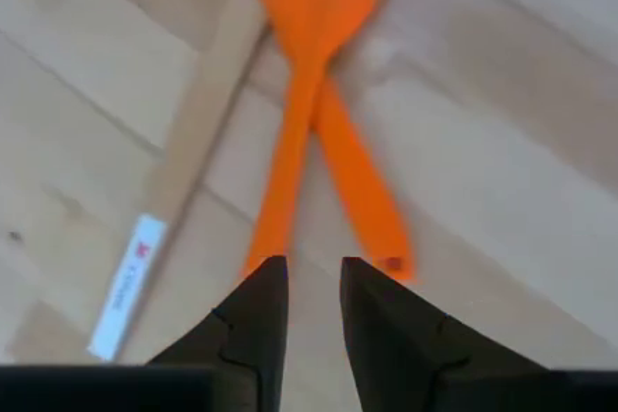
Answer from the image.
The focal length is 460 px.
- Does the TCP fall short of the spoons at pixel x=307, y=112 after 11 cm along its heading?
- nope
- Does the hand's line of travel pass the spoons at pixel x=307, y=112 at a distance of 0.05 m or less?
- yep
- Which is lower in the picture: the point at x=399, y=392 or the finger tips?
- the point at x=399, y=392
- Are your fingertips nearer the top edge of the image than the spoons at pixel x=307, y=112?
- nope
